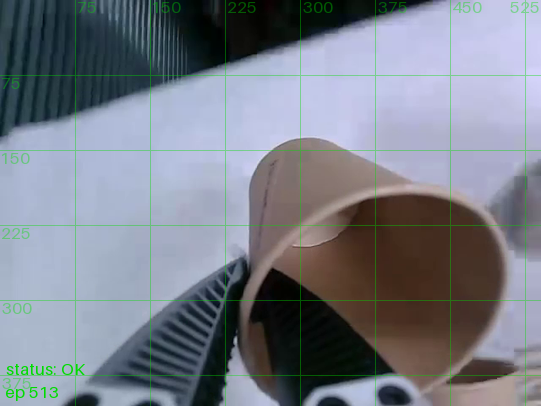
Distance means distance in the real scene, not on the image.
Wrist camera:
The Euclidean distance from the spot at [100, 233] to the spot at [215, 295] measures 342 mm.
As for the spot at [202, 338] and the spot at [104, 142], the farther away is the spot at [104, 142].
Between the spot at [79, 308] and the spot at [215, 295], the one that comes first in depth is the spot at [215, 295].
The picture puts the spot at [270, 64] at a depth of 403 mm.
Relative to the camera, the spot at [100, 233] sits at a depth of 416 mm.
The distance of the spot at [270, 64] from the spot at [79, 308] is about 322 mm.
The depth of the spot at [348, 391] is 80 mm.
